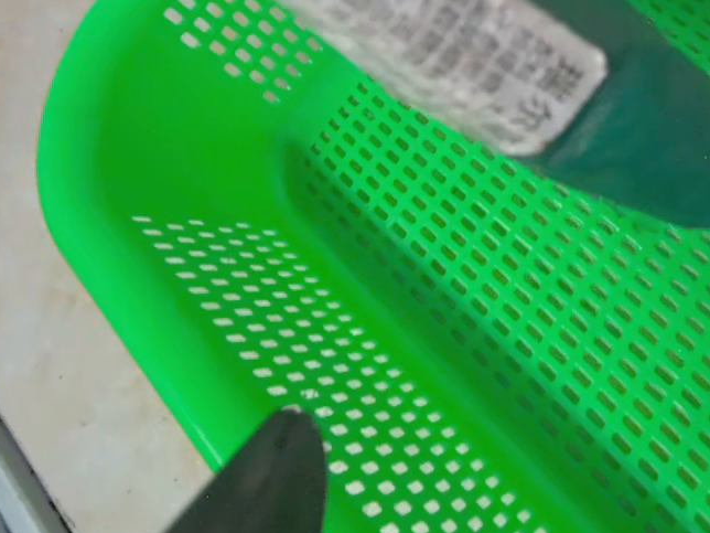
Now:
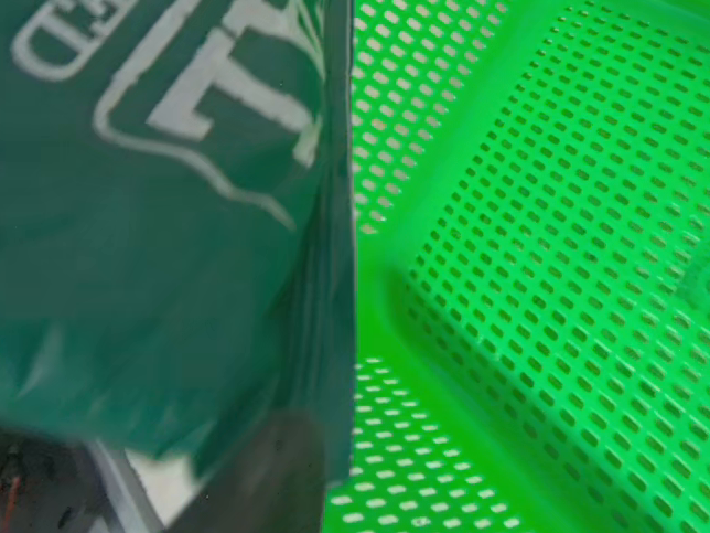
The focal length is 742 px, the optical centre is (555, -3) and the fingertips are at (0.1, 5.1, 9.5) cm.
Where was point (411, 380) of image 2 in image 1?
[311, 256]
